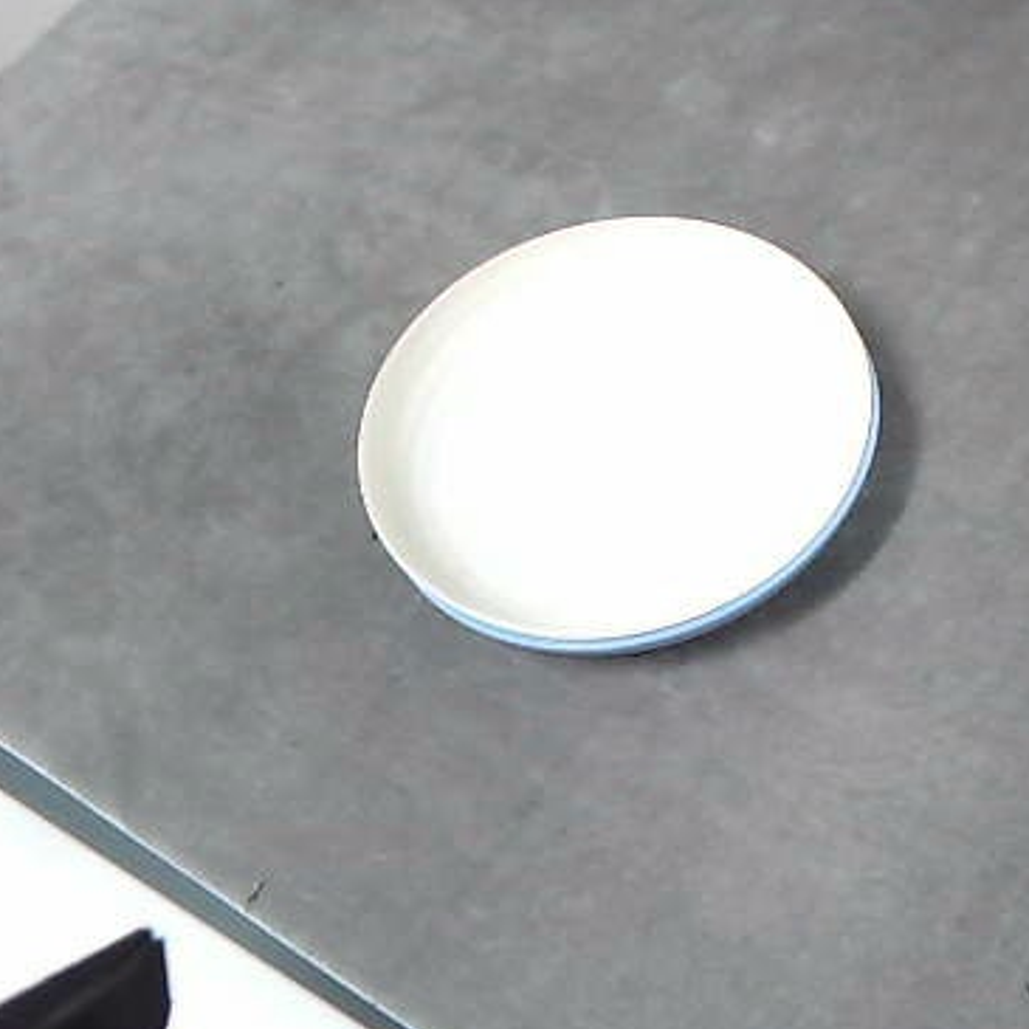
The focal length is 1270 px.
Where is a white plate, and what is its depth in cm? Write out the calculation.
Pixel: (621, 424)
Edges: (391, 548), (850, 319)
Span in the image = √((850 - 391)² + (548 - 319)²) = 513 px
Real span ≈ 19.9 cm
Distance = focal length · real span / span in the image = 1270 · 19.9 / 513 = 49.3 cm
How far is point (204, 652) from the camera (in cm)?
52.5
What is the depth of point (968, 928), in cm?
39.4
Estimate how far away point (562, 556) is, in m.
0.490
